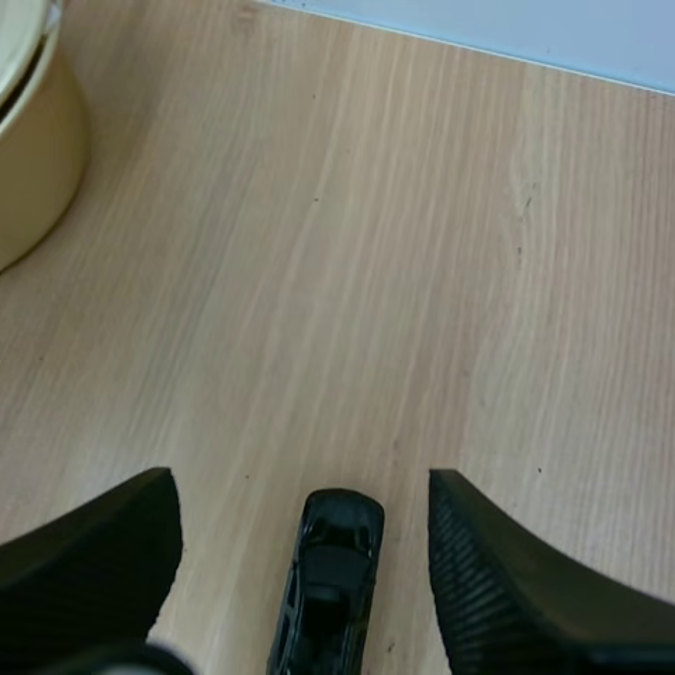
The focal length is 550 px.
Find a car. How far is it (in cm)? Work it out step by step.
Position in the image: (326, 577)
Endpoints: (287, 578), (372, 593)
Apparent span = sqrt((372 - 287)^2 + (593 - 578)^2) = 86 px
True span: about 2.6 cm
Depth = focal length * true span / apparent span = 550 * 2.6 / 86 = 16.6 cm
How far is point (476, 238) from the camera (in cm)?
22.2
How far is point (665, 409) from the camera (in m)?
0.206
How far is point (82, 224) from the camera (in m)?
0.216
